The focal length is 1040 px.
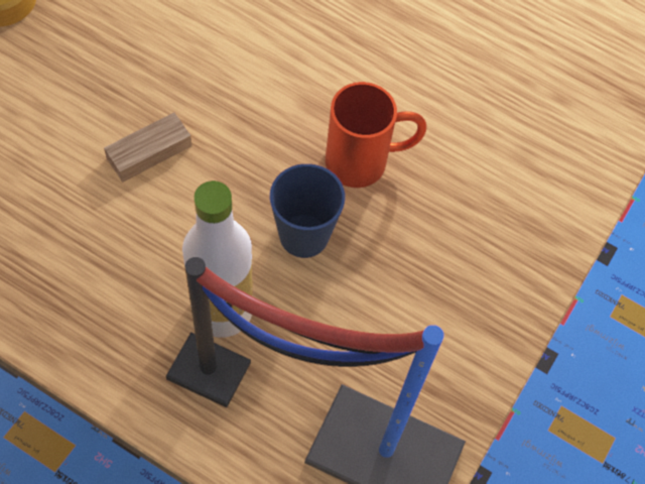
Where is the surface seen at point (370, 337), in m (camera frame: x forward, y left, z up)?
(0.758, -0.035, -0.069)

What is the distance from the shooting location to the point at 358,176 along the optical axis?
1087 mm

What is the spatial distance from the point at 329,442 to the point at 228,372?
117mm

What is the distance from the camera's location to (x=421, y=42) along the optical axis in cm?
119.8

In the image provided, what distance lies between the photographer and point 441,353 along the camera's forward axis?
1.030 meters

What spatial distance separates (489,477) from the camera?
5.378ft

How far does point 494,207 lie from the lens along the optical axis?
1107 mm

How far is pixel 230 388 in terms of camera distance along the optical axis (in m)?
0.987

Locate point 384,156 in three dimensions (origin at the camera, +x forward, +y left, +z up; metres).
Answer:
(1.075, -0.064, 0.088)

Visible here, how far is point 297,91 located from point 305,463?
41.8 centimetres

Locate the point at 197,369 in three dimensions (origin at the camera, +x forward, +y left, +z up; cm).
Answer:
(99.4, 11.9, -12.1)

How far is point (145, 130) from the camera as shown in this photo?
1.100 meters

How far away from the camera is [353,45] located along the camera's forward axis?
46.89 inches

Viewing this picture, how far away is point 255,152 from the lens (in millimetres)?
1121

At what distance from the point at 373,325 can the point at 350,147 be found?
179mm

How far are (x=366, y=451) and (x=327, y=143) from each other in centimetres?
32.3

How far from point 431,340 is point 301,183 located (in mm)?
371

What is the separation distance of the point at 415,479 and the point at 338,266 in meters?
0.232
